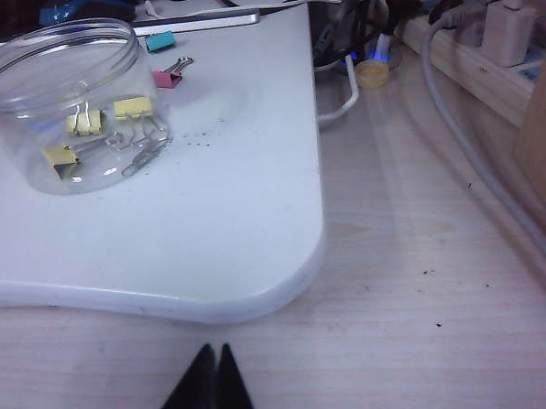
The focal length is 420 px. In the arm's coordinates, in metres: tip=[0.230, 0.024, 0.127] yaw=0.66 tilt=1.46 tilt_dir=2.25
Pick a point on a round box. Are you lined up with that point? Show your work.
Round box: pixel (61, 99)
Going straight down, the gripper lands: below the image
Error right in the image ≈ -0.100 m
Error up in the image ≈ 0.152 m
Image right, in the arm's axes = (cos(yaw), sin(yaw)) = (cos(0.66), sin(0.66)) = (0.790, 0.613)
Image up, in the arm's axes = (-sin(yaw), cos(yaw)) = (-0.613, 0.790)
Move = error right × image right + error up × image up = -0.100 × (0.790, 0.613) + 0.152 × (-0.613, 0.790) = (-0.172, 0.059) m
New position = tip + move = (0.230, 0.024) + (-0.172, 0.059) = (0.058, 0.083) m
Length of the move = √((-0.172)² + 0.059²) = 0.182 m
Lined up (within 0.02 m)? 0.182 ≥ 0.02, so no
